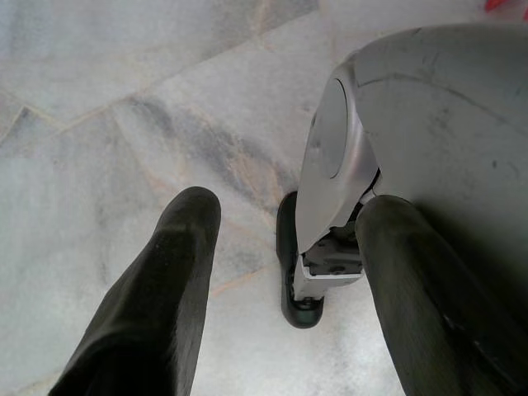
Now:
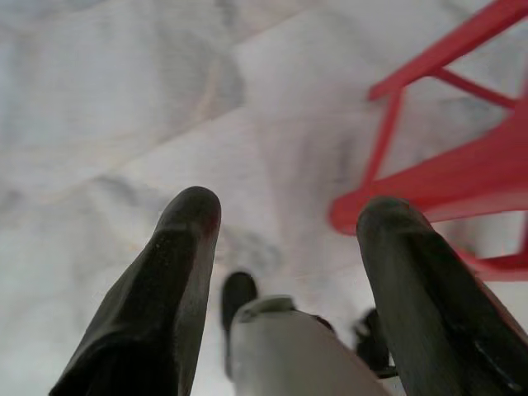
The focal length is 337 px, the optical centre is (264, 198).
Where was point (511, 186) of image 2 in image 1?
out of view
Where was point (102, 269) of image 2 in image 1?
[130, 213]
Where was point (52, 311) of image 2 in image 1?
[71, 259]
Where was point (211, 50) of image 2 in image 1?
out of view
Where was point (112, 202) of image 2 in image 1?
[143, 130]
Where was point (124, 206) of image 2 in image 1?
[158, 136]
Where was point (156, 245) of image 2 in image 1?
on the gripper
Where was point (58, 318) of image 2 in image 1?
[78, 268]
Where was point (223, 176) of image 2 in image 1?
[283, 104]
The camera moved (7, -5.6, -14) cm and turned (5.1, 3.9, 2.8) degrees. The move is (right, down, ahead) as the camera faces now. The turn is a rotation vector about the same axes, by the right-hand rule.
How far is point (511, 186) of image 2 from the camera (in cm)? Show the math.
Match in image 1: out of view, so can't triangulate
Estimated depth ≈ 29.5 cm
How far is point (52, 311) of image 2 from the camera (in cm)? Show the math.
Match in image 1: (71, 259)
Lens distortion: small
Without the rotation = (71, 259) rotated by (-5.1, -3.9, -2.8) degrees = (39, 305)
Parallax in x = 39 - 52 = -13 px
Pixels from centre = 39 - 264 = -225 px
Depth = (focal length · move right - pixels from centre · move ahead) / parallax = (337 · 7 - (-225) · (-14)) / (-13) = (2359 - 3150) / (-13) = -791 / (-13) = 60.8 cm
